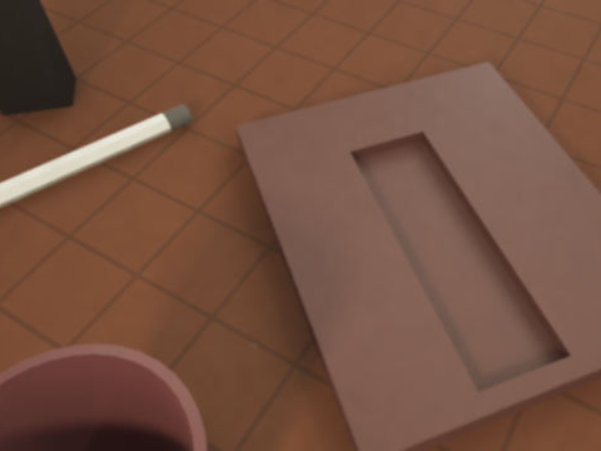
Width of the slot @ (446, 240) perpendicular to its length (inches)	1.6
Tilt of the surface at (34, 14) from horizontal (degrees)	89
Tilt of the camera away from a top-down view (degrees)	38
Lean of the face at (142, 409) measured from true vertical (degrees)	8
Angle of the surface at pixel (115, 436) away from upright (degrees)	8
